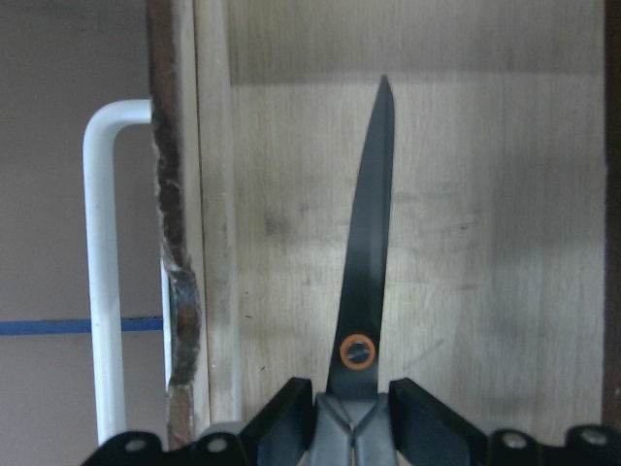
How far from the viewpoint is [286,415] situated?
12.4 cm

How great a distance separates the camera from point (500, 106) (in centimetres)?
22.8

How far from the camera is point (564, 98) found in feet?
0.755

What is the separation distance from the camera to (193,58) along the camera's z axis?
0.172m

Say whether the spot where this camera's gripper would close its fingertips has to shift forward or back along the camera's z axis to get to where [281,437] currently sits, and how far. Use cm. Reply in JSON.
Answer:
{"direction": "back", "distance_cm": 4.5}

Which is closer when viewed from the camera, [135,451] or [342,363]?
[135,451]

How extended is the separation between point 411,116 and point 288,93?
0.204 feet

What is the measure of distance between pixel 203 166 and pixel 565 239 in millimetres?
187

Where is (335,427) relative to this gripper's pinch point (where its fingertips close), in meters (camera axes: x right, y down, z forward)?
(-0.005, 0.003, -0.019)

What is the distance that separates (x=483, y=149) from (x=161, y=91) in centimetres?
15.9

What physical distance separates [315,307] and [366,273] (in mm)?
90

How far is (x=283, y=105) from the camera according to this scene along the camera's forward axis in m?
0.219

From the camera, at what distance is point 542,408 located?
9.52 inches

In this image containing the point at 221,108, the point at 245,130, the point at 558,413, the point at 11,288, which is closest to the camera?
the point at 221,108

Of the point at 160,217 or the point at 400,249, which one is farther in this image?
the point at 400,249

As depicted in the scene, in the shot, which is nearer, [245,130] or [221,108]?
[221,108]

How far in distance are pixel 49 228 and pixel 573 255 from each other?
13.10 inches

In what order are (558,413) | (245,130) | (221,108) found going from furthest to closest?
1. (558,413)
2. (245,130)
3. (221,108)

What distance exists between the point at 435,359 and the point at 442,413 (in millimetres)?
116

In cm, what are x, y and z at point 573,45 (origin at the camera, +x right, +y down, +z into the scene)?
(13.3, -9.6, 22.9)

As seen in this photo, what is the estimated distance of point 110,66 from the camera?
1.029ft

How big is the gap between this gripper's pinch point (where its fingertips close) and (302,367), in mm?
72

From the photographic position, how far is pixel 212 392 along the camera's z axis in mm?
187

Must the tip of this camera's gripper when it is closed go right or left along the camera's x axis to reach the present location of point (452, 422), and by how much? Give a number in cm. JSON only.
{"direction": "right", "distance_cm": 2.4}

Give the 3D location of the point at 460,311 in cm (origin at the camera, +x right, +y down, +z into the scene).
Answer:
(7.6, 4.1, 23.4)

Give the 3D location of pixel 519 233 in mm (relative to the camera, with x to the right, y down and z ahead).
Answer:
(106, 1, 233)

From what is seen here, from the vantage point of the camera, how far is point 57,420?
325 mm
